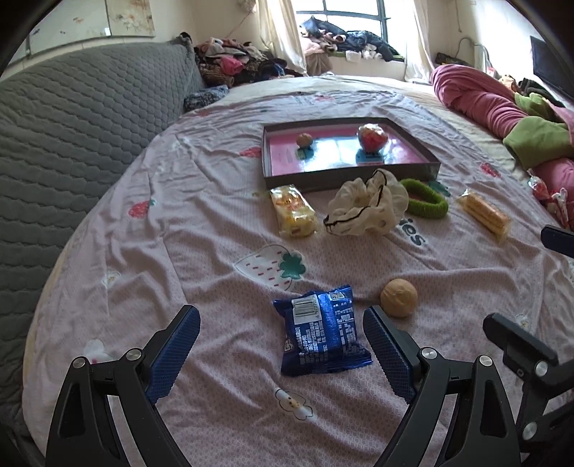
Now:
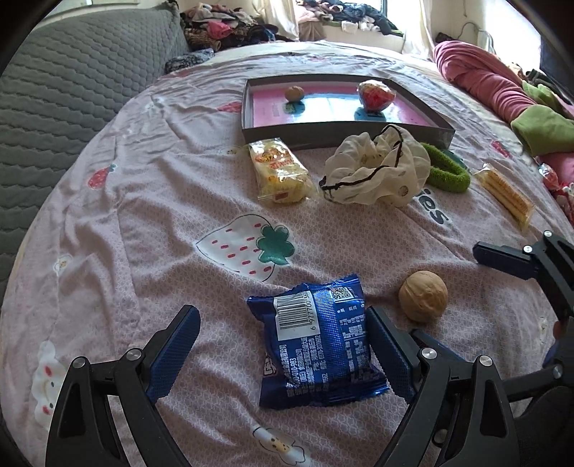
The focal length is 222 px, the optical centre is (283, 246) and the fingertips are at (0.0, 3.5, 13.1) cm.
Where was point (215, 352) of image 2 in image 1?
[249, 338]
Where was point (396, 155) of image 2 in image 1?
[378, 197]
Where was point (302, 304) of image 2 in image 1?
[310, 301]
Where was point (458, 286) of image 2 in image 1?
[429, 290]
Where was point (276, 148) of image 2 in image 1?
[291, 194]
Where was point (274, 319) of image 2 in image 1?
[292, 311]
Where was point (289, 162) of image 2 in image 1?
[301, 205]
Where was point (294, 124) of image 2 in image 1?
[304, 172]
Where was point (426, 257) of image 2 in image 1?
[404, 270]
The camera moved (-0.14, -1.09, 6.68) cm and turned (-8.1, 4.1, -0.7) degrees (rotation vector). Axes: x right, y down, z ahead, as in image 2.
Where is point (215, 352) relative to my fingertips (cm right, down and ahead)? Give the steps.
Same point in image 1: (249, 338)
Lens distortion: significant, but it mostly cancels in the depth
Corrected for the turn = (249, 338) rotated by (8.1, -4.1, 0.7) degrees = (234, 303)
Shift in y = 303 - 352 = -49 px
Pixels from centre = 303 - 246 = 57 px
Depth = (focal length * move down - pixels from centre * move ahead) / shift = (222 * (-1.09) - 57 * 6.68) / (-49) = (-241.98 - 380.76) / (-49) = -622.74 / (-49) = 12.7 cm
Right of the camera: about -4.4 cm
Down from the camera: about 6.8 cm
From the fingertips = (right, down, depth) - fingertips = (-4.4, 6.8, 12.7) - (0.0, 3.5, 13.1) = (-4.4, 3.3, -0.4) cm
Between the fingers? no
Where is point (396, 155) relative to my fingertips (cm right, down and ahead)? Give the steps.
Same point in image 1: (378, 197)
Lens distortion: too large to triangulate
Depth by eye: about 14.3 cm
Right of the camera: about 8.6 cm
Down from the camera: about -6.9 cm
From the fingertips = (right, down, depth) - fingertips = (8.6, -6.9, 14.3) - (0.0, 3.5, 13.1) = (8.6, -10.4, 1.2) cm
Between the fingers? no
